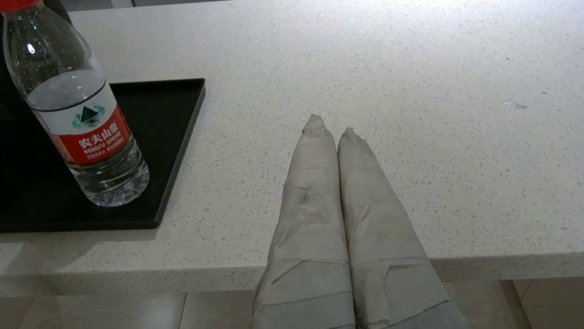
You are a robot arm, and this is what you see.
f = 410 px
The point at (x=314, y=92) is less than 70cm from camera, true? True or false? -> True
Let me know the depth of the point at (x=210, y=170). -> ~43.1cm
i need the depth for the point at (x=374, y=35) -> ~62.4cm
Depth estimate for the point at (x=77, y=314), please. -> ~122.3cm
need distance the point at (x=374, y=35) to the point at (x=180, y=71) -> ~29.6cm
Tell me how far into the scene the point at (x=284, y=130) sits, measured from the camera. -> ~47.0cm
